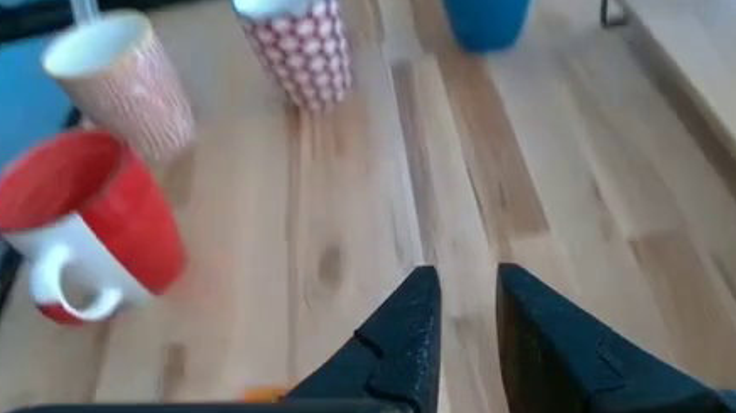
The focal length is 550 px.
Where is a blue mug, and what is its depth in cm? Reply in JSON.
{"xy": [487, 10], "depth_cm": 46.8}
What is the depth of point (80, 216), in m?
0.306
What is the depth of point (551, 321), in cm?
7.9
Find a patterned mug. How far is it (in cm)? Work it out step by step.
Pixel: (292, 34)
Edge pixels: (253, 45), (344, 27)
Span in the image = √((344 − 253)² + (45 − 27)²) = 93 px
Real span ≈ 7.5 cm
Distance from the camera = focal length × real span / span in the image = 550 × 7.5 / 93 = 44.4 cm
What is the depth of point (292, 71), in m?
0.458
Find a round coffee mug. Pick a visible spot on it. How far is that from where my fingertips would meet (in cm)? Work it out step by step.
Where the fingertips would meet: at (470, 287), depth ≈ 10.9 cm
Round coffee mug: at (63, 191), depth ≈ 36.7 cm
Ahead = object depth − fingertip depth = 36.7 − 10.9 = 25.8 cm
Right of the fingertips ≈ -24.9 cm
Down from the fingertips ≈ -2.1 cm
Total distance = √(ahead² + right² + down²) = √(25.8² + (-24.9)² + (-2.1)²) = 35.9 cm
